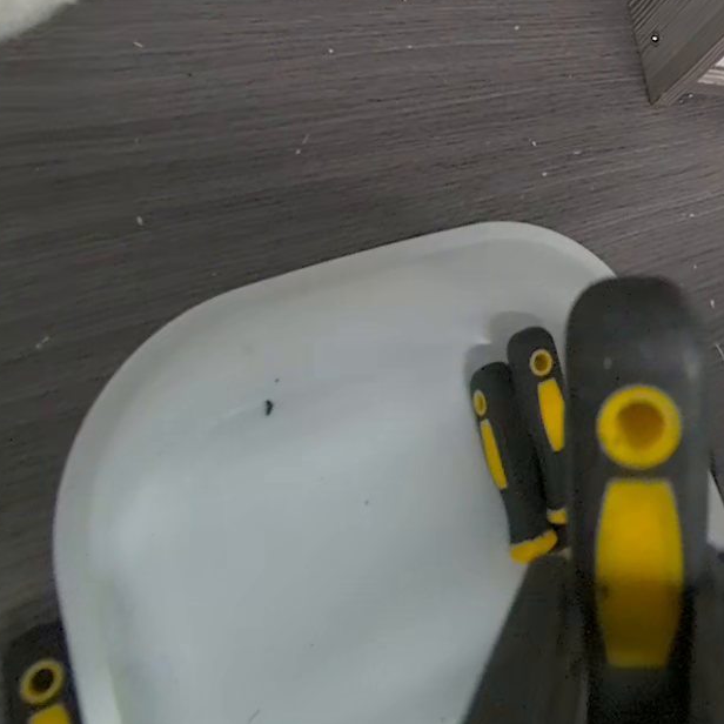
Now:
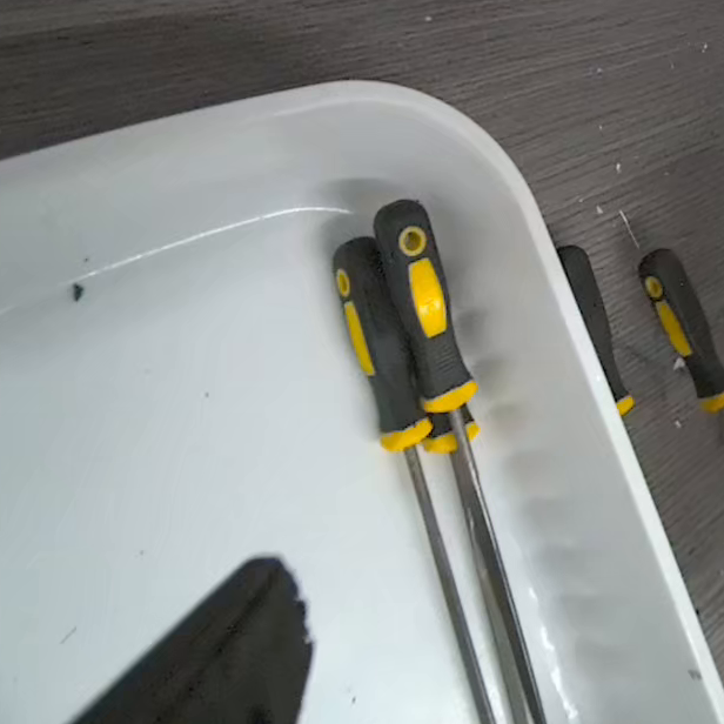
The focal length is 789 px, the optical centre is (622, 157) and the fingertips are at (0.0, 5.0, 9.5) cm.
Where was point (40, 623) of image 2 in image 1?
[229, 705]
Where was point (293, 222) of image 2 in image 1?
[439, 349]
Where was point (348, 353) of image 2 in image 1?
[484, 468]
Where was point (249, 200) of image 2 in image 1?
[405, 328]
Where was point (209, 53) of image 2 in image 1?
[373, 207]
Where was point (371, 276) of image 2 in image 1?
[504, 396]
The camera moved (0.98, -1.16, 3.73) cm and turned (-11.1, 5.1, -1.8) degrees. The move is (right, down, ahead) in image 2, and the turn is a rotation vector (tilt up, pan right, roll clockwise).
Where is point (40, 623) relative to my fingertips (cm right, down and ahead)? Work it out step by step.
Same point in image 1: (229, 705)
Lens distortion: small
Corrected for the turn = (229, 705) rotated by (11.1, -5.1, 1.8) degrees = (171, 510)
Parallax in x = 171 − 40 = 131 px
Pixels from centre = 171 − 622 = -451 px
Depth = (focal length × move right − pixels from centre × move ahead) / parallax = (789 × 0.98 − (-451) × 3.73) / 131 = (773.22 − (-1682.23)) / 131 = 2455.45 / 131 = 18.7 cm
Right of the camera ≈ -13.9 cm
Down from the camera ≈ 10.4 cm
Offset = (right, down, depth) − fingertips = (-13.9, 10.4, 18.7) − (0.0, 5.0, 9.5) = (-13.9, 5.4, 9.2) cm
Between the fingers? no
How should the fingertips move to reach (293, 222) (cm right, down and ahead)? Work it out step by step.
Same point in image 1: (439, 349)
Lens distortion: small
Corrected for the turn = (439, 349) rotated by (11.1, -5.1, 1.8) degrees = (366, 188)
Parallax in x = 366 − 293 = 73 px
Pixels from centre = 366 − 622 = -256 px
Depth = (focal length × move right − pixels from centre × move ahead) / parallax = (789 × 0.98 − (-256) × 3.73) / 73 = (773.22 − (-954.88)) / 73 = 1728.1 / 73 = 23.7 cm
Right of the camera ≈ -9.9 cm
Down from the camera ≈ 1.8 cm
Offset = (right, down, depth) − fingertips = (-9.9, 1.8, 23.7) − (0.0, 5.0, 9.5) = (-9.9, -3.2, 14.2) cm
Between the fingers? no
